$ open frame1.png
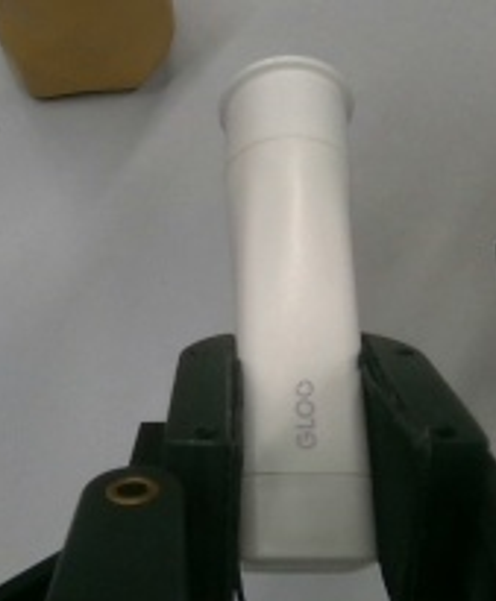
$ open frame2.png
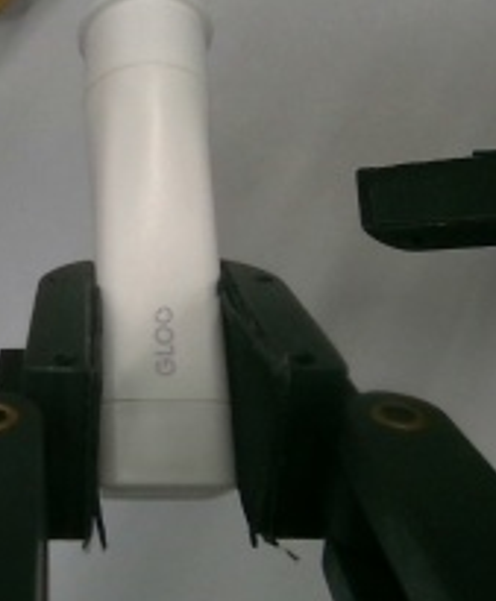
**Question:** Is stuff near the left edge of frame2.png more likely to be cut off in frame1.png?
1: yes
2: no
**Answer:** 2

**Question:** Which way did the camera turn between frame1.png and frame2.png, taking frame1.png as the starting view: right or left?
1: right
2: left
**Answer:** 1

